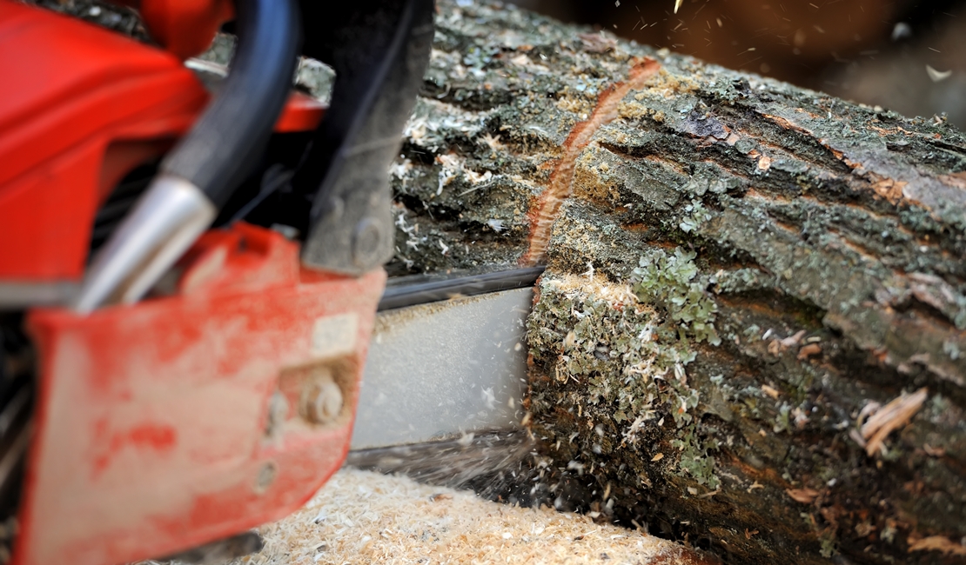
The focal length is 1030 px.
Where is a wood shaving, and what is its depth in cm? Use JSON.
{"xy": [890, 418], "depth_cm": 53.5}
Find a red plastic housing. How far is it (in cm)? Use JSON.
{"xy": [191, 406], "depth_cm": 45.0}
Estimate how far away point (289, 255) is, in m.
0.47
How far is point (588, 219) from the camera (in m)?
0.67
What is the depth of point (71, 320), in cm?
41.0
